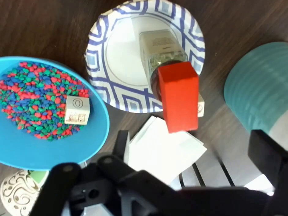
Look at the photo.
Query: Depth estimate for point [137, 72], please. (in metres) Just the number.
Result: 0.326
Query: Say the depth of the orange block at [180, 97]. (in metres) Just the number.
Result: 0.199
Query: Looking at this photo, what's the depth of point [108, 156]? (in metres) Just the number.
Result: 0.117
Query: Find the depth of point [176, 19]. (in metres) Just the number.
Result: 0.255
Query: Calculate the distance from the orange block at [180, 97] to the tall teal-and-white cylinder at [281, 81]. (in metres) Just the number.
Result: 0.152
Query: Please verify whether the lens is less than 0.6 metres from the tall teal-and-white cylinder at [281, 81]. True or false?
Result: true
